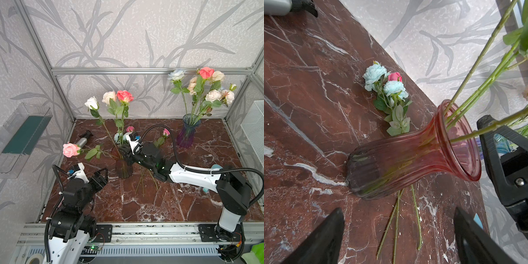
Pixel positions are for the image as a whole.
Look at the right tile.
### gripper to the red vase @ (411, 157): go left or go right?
right

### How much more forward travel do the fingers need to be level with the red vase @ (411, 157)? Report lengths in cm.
around 10.0 centimetres

